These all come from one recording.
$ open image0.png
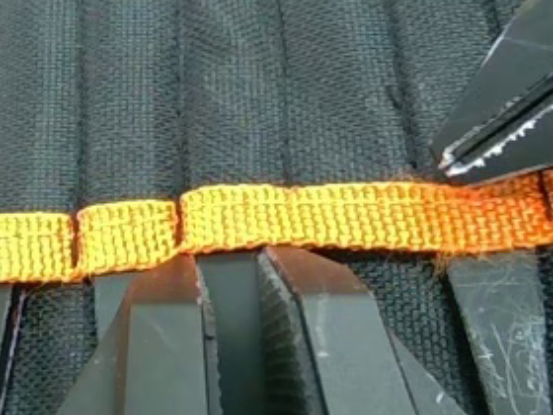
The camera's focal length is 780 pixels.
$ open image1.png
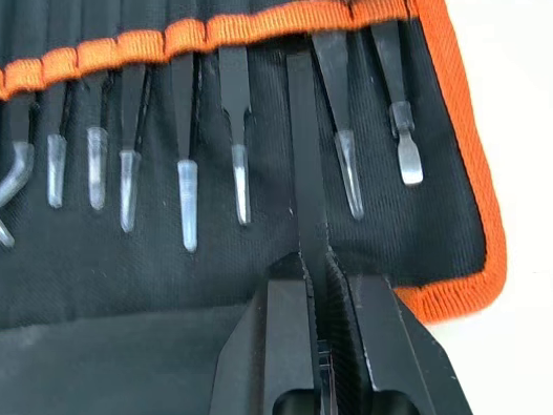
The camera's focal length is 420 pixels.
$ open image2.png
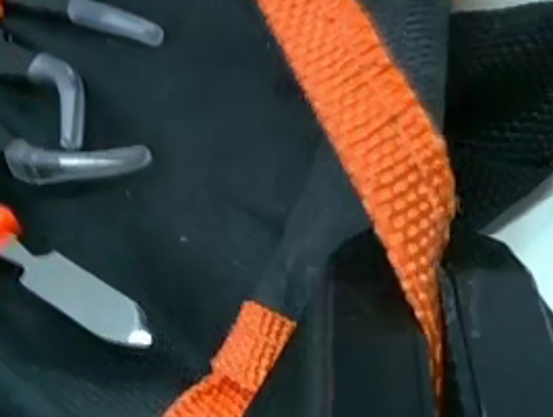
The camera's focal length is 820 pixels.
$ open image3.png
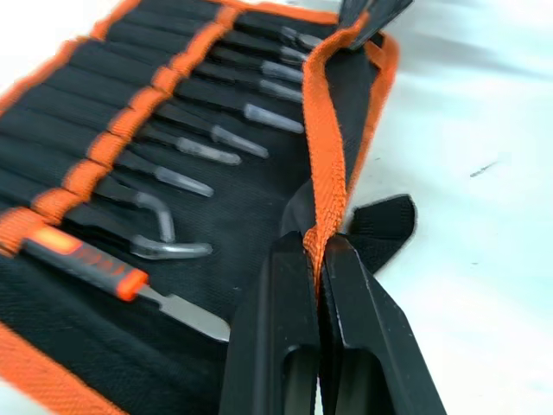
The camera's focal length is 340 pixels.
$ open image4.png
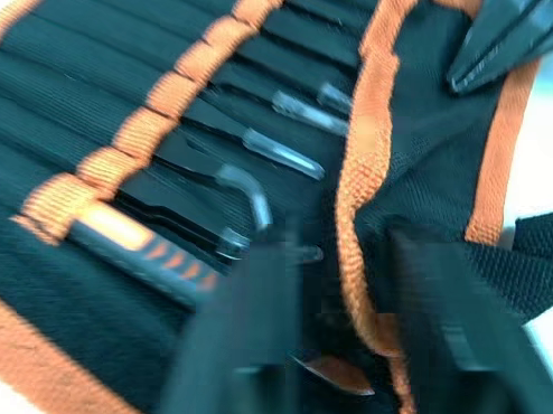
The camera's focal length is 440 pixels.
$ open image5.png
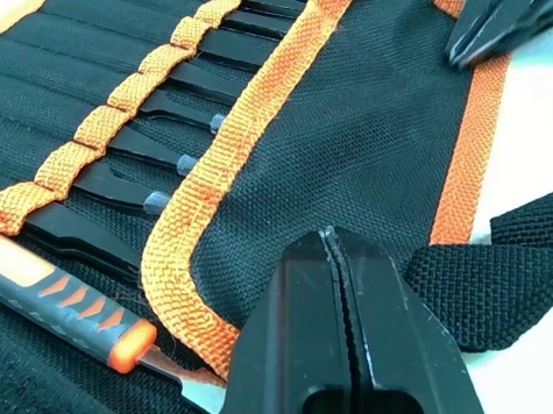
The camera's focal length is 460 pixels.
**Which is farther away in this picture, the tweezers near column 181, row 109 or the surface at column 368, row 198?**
the tweezers near column 181, row 109

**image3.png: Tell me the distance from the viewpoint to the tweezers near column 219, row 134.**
151 millimeters

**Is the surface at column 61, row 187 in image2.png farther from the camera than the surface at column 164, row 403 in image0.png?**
yes

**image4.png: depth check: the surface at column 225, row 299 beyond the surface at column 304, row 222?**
no

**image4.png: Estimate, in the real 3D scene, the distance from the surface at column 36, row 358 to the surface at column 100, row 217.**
31 millimeters

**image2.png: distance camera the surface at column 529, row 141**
107 millimeters

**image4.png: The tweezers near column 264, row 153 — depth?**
122 millimeters

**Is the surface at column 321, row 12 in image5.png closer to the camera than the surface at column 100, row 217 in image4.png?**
no

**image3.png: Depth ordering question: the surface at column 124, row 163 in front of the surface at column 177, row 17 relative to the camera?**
yes

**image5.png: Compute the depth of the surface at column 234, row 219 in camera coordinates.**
103 millimeters

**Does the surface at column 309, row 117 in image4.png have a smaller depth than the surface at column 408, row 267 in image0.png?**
no

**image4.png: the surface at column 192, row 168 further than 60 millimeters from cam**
yes

